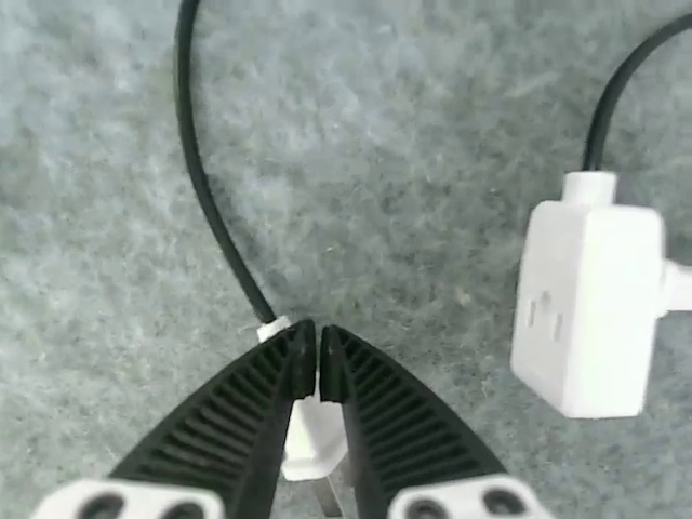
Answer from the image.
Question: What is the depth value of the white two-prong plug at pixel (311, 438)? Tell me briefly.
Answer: Around 4.9 inches.

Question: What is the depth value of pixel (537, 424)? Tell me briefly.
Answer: Around 5.7 inches.

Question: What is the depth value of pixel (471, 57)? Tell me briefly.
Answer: Around 5.0 inches.

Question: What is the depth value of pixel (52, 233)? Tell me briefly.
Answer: Around 5.1 inches.

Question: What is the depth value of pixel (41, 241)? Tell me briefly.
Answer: Around 5.1 inches.

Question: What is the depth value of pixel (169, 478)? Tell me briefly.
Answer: Around 3.1 inches.

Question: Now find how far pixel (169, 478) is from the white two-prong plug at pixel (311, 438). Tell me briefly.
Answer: 2.0 inches

